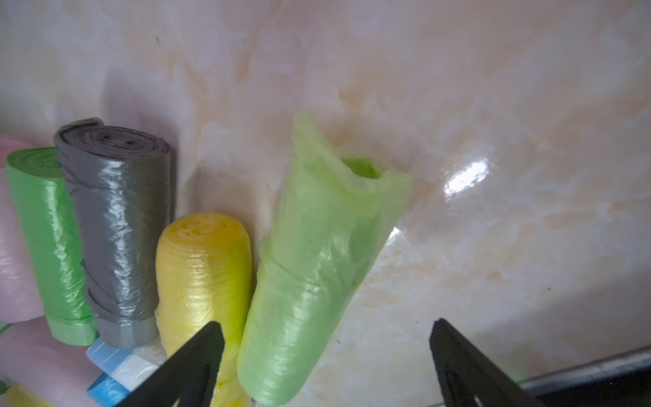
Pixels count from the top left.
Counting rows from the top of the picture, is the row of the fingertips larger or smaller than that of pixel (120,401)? smaller
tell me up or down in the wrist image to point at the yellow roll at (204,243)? up
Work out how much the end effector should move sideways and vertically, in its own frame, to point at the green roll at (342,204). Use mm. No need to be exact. 6 right, 53 up
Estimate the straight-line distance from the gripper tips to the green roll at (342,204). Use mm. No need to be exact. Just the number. 54
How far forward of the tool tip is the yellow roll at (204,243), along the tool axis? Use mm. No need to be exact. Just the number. 32
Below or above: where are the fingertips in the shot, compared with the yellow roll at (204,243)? below
